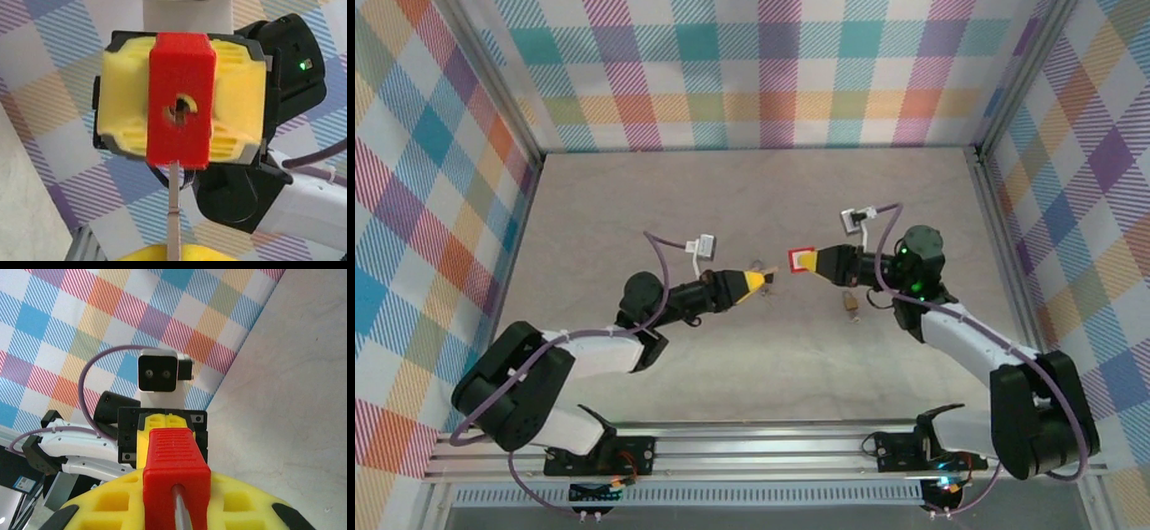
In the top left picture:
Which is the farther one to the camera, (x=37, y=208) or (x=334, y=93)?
(x=334, y=93)

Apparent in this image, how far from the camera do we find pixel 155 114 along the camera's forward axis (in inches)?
4.95

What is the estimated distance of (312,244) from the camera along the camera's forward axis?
0.777m

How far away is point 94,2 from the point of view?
2.220ft

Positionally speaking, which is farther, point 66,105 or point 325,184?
point 66,105

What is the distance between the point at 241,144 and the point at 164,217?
609mm

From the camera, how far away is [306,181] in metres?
0.355

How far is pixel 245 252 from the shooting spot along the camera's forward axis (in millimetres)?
778

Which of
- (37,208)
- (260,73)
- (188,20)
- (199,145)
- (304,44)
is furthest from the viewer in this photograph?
(37,208)

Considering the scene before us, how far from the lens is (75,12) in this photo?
26.71 inches

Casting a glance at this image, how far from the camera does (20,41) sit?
2.244 ft

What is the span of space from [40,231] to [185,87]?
0.505 meters

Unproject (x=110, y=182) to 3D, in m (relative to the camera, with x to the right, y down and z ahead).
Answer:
(-0.108, 0.089, 0.741)

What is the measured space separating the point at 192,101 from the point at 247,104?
42 mm

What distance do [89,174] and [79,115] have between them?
0.105m

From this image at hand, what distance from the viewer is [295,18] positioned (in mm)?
298

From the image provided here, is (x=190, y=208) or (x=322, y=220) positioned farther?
(x=190, y=208)

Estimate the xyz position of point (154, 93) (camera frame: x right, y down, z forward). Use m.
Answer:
(-0.006, -0.011, 0.123)

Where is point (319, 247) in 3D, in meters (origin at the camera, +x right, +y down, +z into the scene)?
(0.267, 0.213, 0.779)

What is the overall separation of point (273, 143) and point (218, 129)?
1.962ft

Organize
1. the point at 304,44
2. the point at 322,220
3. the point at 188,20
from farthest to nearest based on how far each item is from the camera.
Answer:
the point at 322,220, the point at 304,44, the point at 188,20

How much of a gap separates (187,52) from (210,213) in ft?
0.729

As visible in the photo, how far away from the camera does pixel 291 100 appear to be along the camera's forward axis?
31.2 cm
